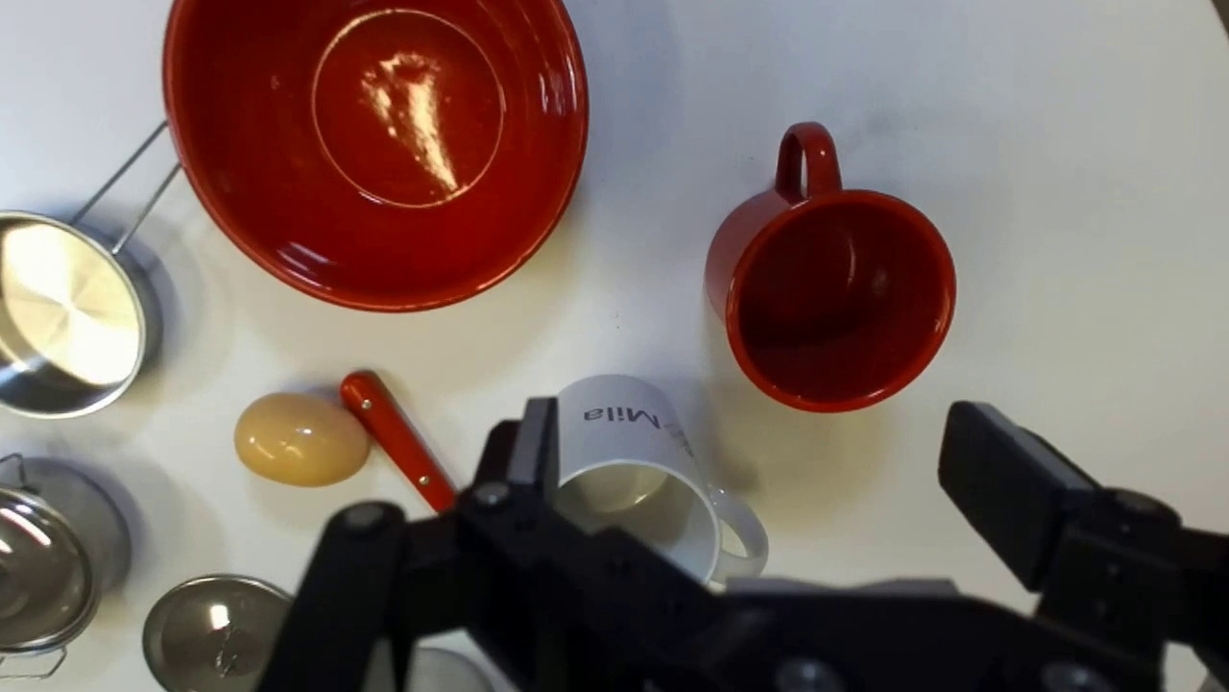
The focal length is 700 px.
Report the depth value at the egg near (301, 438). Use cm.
33 cm
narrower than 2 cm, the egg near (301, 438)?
No
